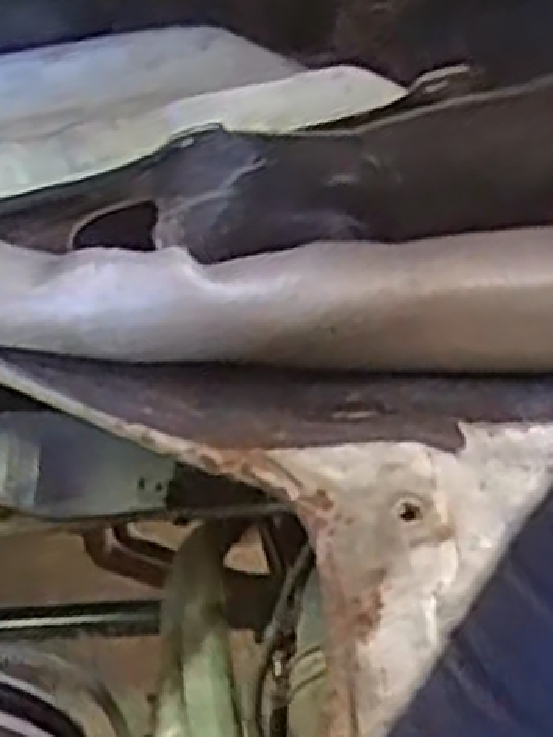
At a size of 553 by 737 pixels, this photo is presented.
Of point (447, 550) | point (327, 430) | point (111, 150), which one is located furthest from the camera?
point (111, 150)

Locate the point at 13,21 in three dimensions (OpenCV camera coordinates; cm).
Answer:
(-17.7, -23.4, 81.6)

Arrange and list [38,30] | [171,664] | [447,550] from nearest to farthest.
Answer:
[447,550] < [38,30] < [171,664]

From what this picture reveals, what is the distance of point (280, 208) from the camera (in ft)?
1.963

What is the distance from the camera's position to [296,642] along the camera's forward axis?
640mm

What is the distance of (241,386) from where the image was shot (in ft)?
1.869

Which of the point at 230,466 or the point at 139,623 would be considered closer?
the point at 230,466

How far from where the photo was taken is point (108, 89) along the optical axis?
0.811 metres

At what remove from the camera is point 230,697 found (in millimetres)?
744

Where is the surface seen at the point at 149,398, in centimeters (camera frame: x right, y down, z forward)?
(-5.7, 1.3, 55.3)

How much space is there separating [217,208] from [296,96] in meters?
0.133

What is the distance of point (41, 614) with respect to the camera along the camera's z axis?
1048 mm

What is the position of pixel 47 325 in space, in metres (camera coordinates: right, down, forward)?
(-0.096, -0.018, 0.522)

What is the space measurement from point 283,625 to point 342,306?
0.671 ft

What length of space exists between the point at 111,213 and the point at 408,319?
6.67 inches

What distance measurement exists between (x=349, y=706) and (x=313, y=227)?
9.74 inches

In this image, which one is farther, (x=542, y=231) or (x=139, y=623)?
(x=139, y=623)

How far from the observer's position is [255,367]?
1.874 ft

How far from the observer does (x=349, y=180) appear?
1.916ft

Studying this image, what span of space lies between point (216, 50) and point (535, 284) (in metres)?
0.384

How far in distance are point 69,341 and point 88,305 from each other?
0.76 inches

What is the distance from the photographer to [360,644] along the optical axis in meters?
0.472

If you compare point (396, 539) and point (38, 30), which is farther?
point (38, 30)
